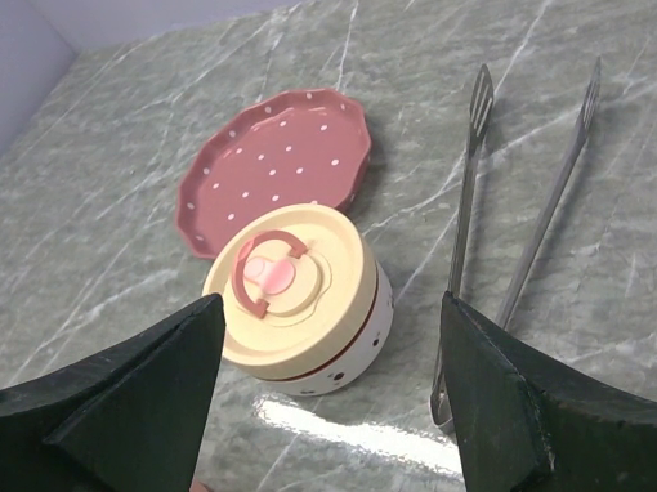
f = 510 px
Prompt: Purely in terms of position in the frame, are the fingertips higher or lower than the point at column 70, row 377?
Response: higher

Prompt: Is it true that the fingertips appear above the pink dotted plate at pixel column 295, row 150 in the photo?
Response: no

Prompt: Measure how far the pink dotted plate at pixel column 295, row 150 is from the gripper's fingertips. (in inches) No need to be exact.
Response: approximately 13 in

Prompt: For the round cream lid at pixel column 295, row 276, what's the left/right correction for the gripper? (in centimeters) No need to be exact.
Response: 3 cm to the left

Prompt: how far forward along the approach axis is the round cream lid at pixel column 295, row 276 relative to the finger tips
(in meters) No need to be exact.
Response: approximately 0.10 m

